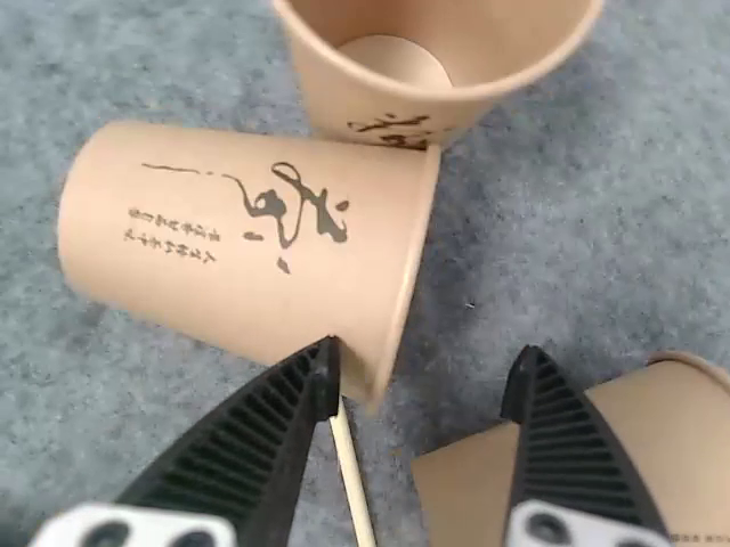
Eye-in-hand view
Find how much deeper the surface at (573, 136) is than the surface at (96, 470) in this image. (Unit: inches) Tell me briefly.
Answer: Roughly 1.1 inches.
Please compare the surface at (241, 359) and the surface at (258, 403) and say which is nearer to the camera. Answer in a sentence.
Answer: That's the surface at (258, 403).
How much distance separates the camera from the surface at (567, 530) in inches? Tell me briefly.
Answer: Roughly 2.9 inches from the viewpoint.
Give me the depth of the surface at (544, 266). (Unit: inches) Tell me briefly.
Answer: Roughly 7.1 inches from the viewpoint.
